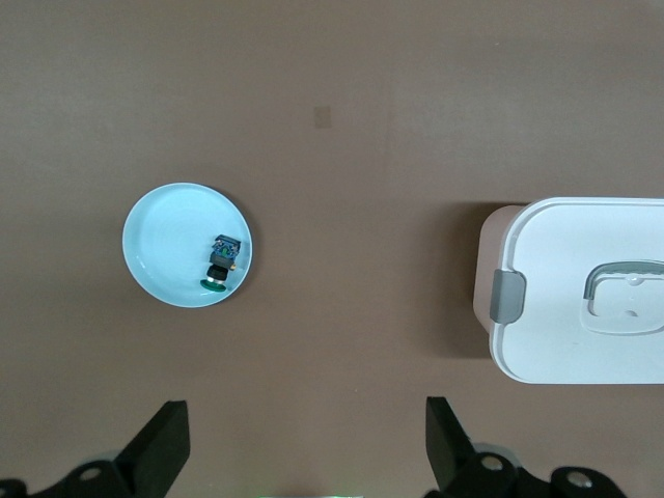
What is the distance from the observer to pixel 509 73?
565 millimetres

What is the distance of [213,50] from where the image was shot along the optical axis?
543 mm

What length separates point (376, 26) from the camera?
0.544 meters

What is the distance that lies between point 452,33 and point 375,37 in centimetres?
10.8

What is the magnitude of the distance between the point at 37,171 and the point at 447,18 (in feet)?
2.018

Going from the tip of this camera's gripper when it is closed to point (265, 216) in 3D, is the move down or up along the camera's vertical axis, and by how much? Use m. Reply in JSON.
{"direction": "up", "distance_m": 0.117}

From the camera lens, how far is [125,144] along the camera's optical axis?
1.856 feet

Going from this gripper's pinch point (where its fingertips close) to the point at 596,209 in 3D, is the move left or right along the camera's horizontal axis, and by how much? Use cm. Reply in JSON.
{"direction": "right", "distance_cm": 30.7}

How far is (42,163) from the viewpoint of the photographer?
567mm

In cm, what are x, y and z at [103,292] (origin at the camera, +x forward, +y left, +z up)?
(61.2, 35.7, -5.9)

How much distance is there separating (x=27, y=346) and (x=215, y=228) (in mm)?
357

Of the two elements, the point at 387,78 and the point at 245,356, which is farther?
the point at 245,356

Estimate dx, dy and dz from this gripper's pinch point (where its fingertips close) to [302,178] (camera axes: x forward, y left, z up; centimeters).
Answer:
(42.2, 3.8, 17.1)

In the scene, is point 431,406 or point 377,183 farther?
point 377,183

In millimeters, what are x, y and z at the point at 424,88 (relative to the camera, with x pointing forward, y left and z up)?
(565, -126, 233)

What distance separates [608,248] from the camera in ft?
1.527

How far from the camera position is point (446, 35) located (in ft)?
1.806

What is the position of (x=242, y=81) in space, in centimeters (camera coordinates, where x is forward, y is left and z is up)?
(55.3, 12.9, 23.8)

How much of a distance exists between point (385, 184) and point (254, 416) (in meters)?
0.436

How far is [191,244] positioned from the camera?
0.600 m

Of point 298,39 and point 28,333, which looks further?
point 28,333

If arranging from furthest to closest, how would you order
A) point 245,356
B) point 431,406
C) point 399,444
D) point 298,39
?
point 399,444 → point 245,356 → point 298,39 → point 431,406

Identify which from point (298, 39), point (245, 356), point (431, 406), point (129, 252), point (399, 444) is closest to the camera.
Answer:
point (431, 406)

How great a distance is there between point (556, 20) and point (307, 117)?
0.371 metres

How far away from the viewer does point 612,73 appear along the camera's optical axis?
570 millimetres

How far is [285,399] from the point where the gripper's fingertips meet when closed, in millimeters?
537

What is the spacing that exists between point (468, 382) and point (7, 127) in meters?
0.793
